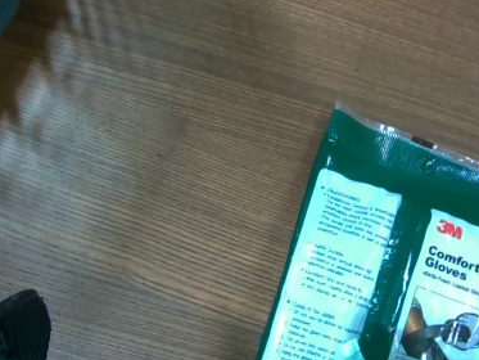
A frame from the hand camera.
> how far do the fingers have to go forward to get to the green glove pack
Approximately 124 mm.
> How far sideways must you move the gripper to be aligned with the green glove pack?
Probably 80 mm to the right.
